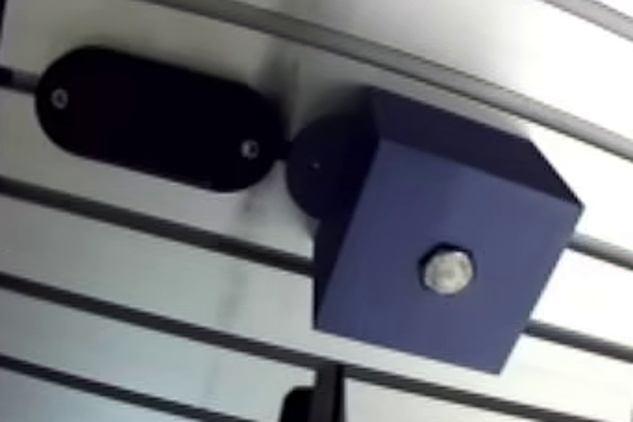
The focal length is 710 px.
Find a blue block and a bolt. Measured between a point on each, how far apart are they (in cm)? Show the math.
Blue block: pixel (404, 180), depth: about 22.5 cm
Bolt: pixel (446, 271), depth: about 24.1 cm
Gap across the image: about 3.2 cm
Depth gap = 24.1 - 22.5 = 1.6 cm
Distance = sqrt(gap across the image^2 + depth gap^2) = sqrt(3.2^2 + 1.6^2) = 3.6 cm
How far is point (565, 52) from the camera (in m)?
0.272
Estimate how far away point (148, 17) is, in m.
0.256
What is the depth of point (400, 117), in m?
0.247
